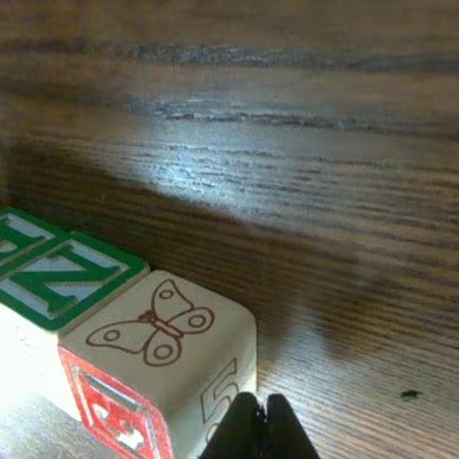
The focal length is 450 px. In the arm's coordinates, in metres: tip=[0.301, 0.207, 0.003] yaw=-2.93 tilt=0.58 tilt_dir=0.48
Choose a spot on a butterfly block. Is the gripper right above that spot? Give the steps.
Butterfly block: pixel (158, 356)
Going straight down, the gripper lands at: (289, 373)
Offset right in the image ~ -0.018 m
Offset up in the image ~ 0.015 m
Image right, in the arm's axes = (cos(yaw), sin(yaw)) = (cos(-2.93), sin(-2.93)) = (-0.978, -0.210)
Image up, in the arm's axes = (-sin(yaw), cos(yaw)) = (0.210, -0.978)
Move = offset right * image right + offset up * image up = -0.018 * (-0.978, -0.210) + 0.015 * (0.210, -0.978) = (0.021, -0.011) m
Target = tip + move = (0.301, 0.207) + (0.021, -0.011) = (0.322, 0.196) m
Distance to move = sqrt(0.021**2 + (-0.011)**2) = 0.024 m
Lined up (within 0.02 m)? 0.024 >= 0.02, so no
